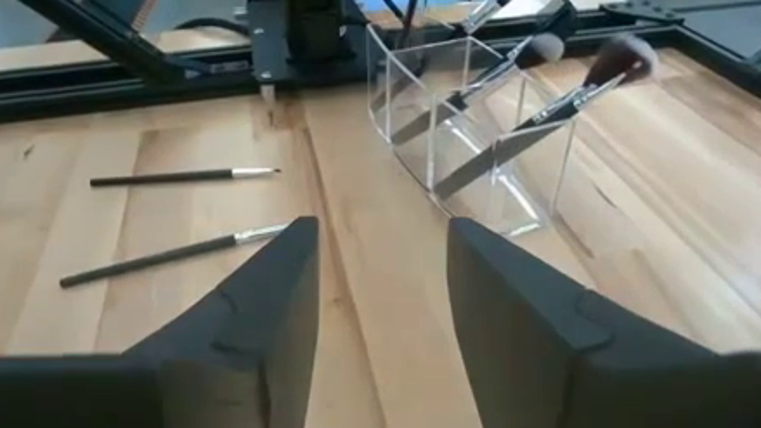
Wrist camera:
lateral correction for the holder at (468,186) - Right
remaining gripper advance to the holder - 25.5 cm
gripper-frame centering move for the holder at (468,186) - Right: 8.1 cm; down: 10.6 cm
